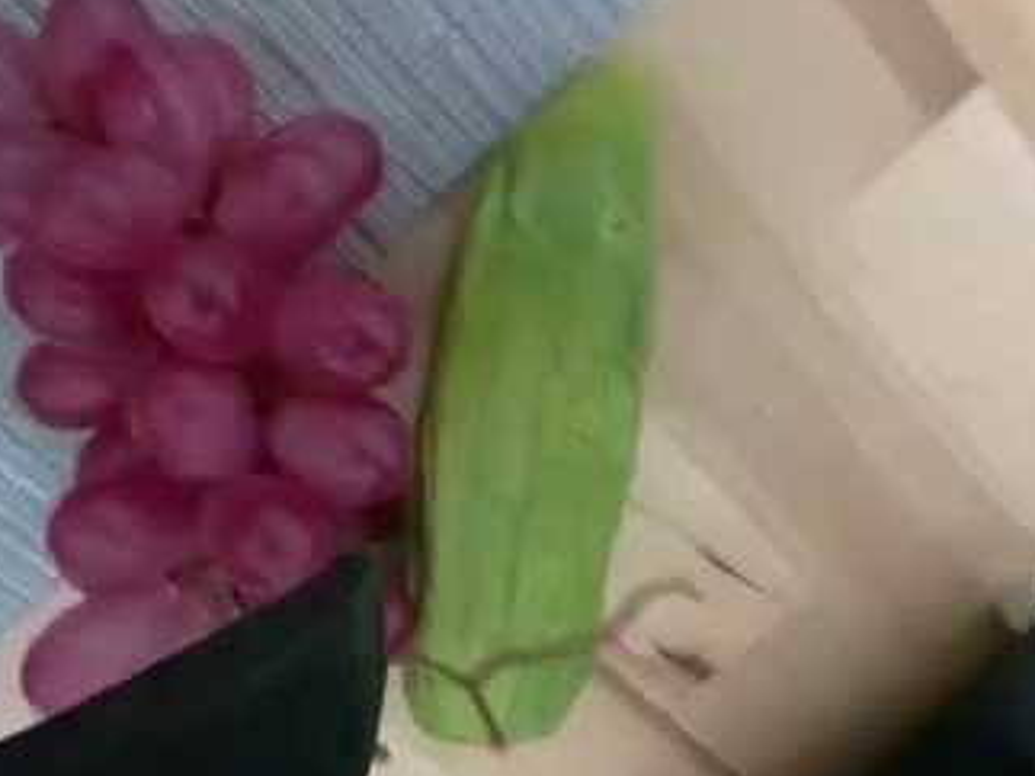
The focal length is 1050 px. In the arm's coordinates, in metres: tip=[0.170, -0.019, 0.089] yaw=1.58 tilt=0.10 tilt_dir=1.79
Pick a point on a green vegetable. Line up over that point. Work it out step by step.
Green vegetable: pixel (539, 360)
Where the gripper would land: (655, 383)
Offset right in the image ≈ -0.020 m
Offset up in the image ≈ 0.006 m
Image right, in the arm's axes = (cos(yaw), sin(yaw)) = (cos(1.58), sin(1.58)) = (-0.009, 1.000)
Image up, in the arm's axes = (-sin(yaw), cos(yaw)) = (-1.000, -0.009)
Move = offset right × image right + offset up × image up = -0.020 × (-0.009, 1.000) + 0.006 × (-1.000, -0.009) = (-0.006, -0.020) m
New position = tip + move = (0.170, -0.019) + (-0.006, -0.020) = (0.164, -0.039) m
Distance to move = √((-0.006)² + (-0.020)²) = 0.021 m
Lined up already (within 0.02 m)? 0.021 ≥ 0.02, so no
